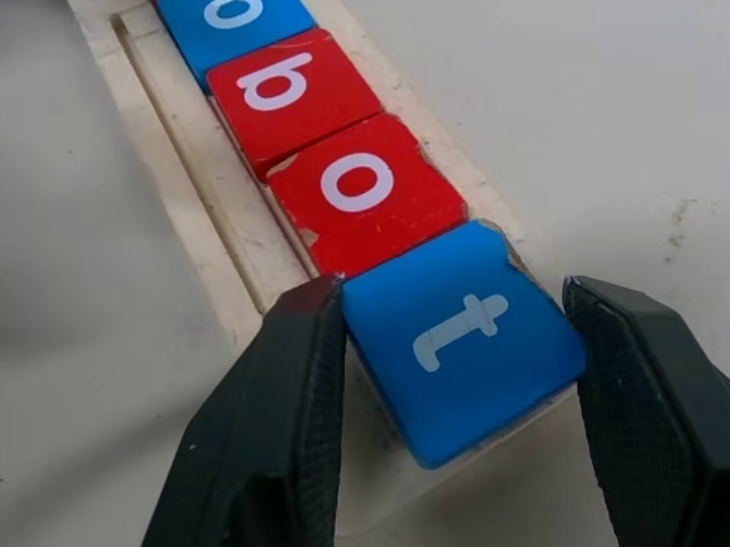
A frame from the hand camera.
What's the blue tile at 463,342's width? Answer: 30 millimetres
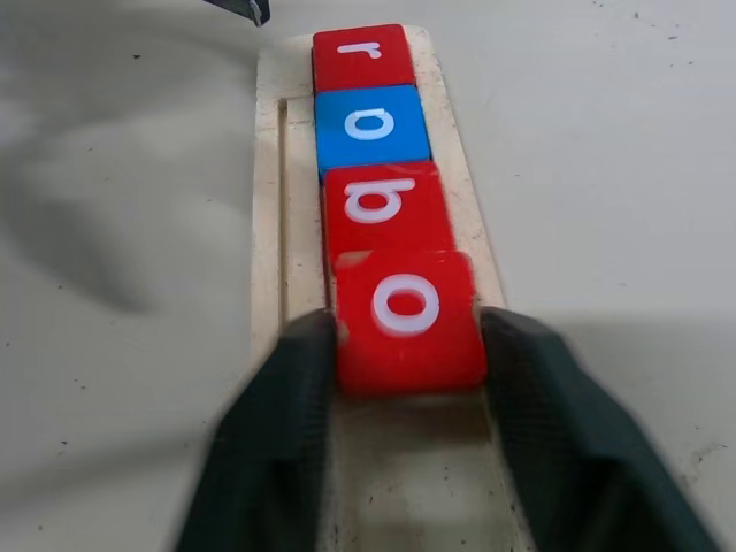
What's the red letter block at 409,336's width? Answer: 27 millimetres
